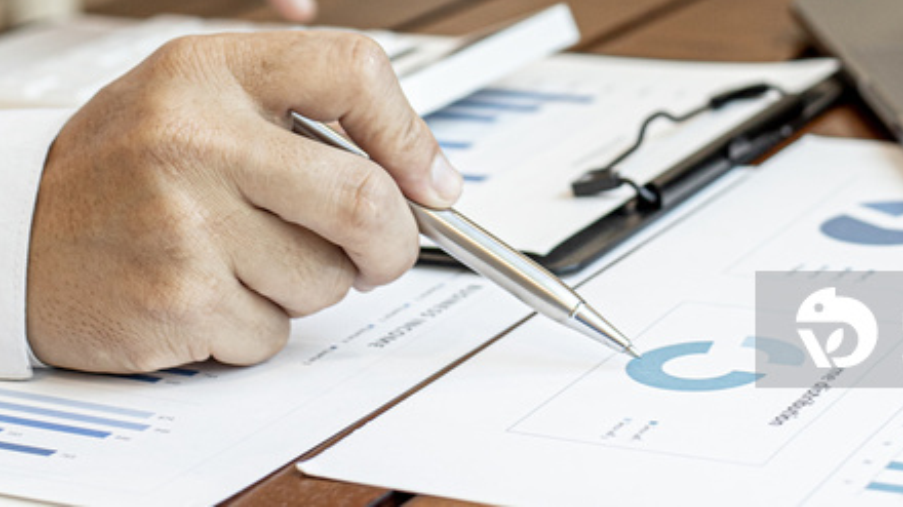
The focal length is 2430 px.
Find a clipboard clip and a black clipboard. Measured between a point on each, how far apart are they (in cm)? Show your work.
Clipboard clip: at (647, 191), depth ≈ 73.7 cm
Black clipboard: at (682, 177), depth ≈ 74.9 cm
Difference in the image plane ≈ 1.3 cm
Depth difference = 74.9 − 73.7 = 1.2 cm
Total distance = √(difference in the image plane² + depth difference²) = √(1.3² + 1.2²) = 1.8 cm
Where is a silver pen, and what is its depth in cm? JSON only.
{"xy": [493, 255], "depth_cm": 64.4}
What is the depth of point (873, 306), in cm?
64.9
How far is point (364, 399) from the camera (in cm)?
62.1
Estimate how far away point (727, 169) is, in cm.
77.3
